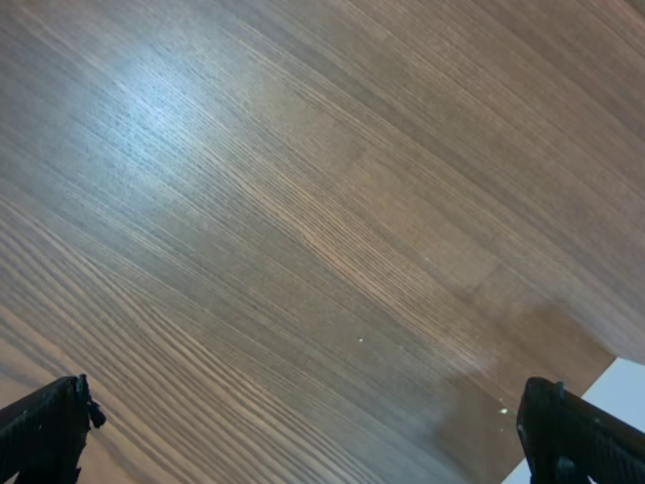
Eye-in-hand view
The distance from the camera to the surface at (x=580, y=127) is 43.7cm.
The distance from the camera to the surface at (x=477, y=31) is 42.1cm.
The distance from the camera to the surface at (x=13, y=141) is 35.5cm.
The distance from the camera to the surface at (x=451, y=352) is 41.5cm.
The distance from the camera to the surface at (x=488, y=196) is 42.1cm.
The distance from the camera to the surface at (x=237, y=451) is 38.4cm.
